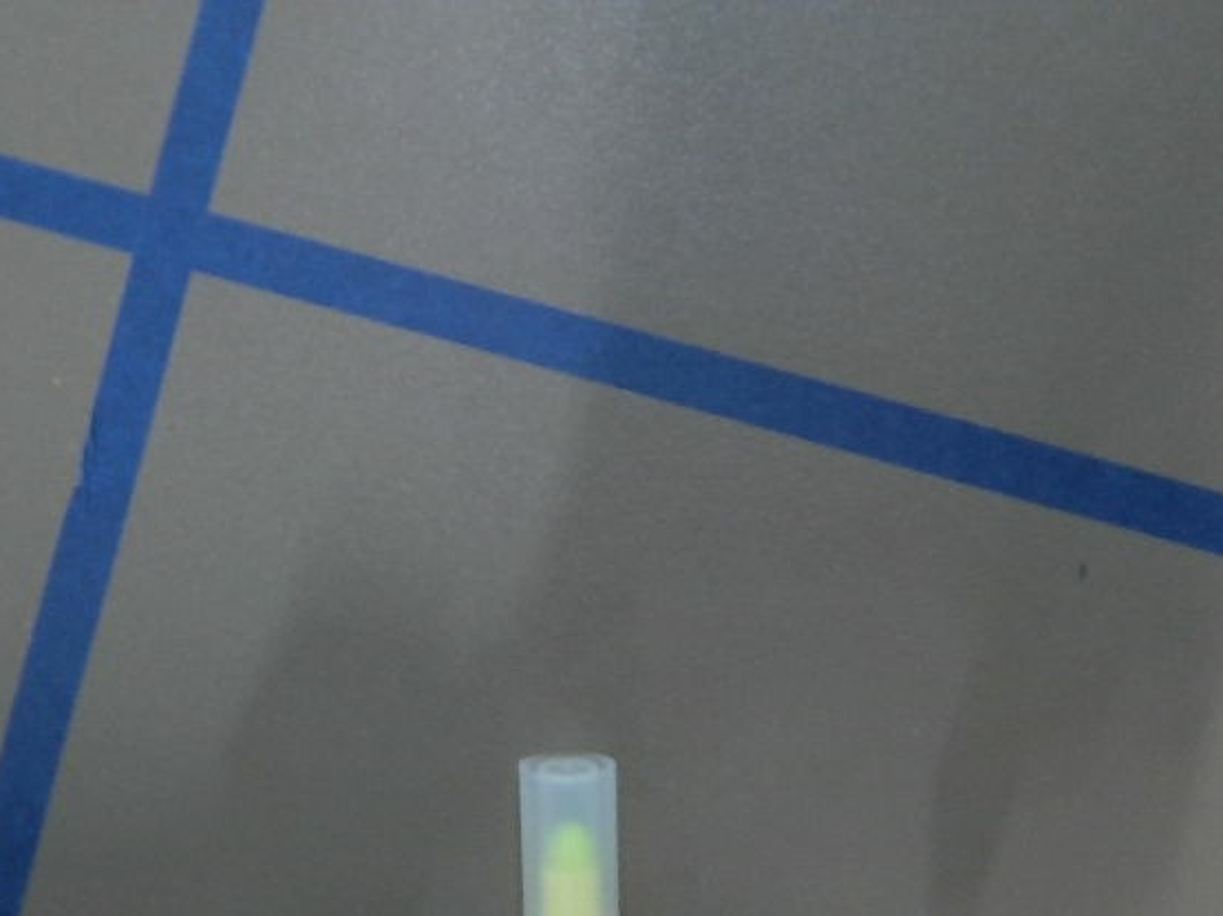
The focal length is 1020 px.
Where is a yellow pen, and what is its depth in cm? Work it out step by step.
Pixel: (566, 789)
Edges: (524, 908), (617, 906)
Span in pixels = sqrt((617 - 524)^2 + (908 - 906)^2) = 93 px
Actual span ≈ 1.5 cm
Depth = focal length * actual span / span in pixels = 1020 * 1.5 / 93 = 16.5 cm
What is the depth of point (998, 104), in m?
0.168
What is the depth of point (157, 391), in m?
0.170
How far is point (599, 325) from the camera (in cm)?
16.9
